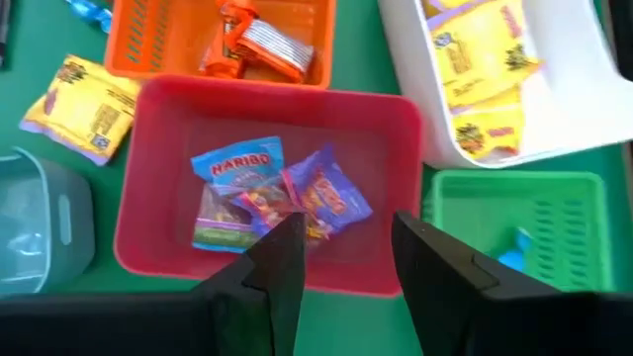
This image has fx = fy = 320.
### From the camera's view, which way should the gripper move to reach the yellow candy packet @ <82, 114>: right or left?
left

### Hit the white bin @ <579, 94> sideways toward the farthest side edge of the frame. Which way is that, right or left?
left

